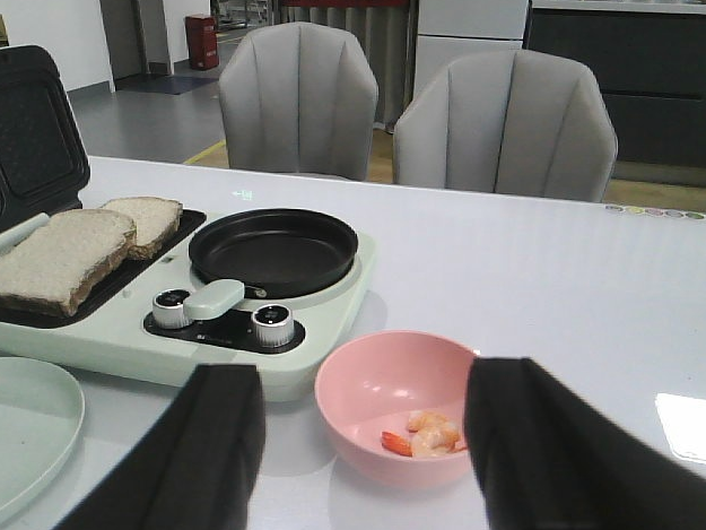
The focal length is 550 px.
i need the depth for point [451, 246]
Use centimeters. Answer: 71.9 cm
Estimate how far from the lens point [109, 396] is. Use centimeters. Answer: 45.7 cm
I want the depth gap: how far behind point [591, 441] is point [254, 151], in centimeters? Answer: 168.1 cm
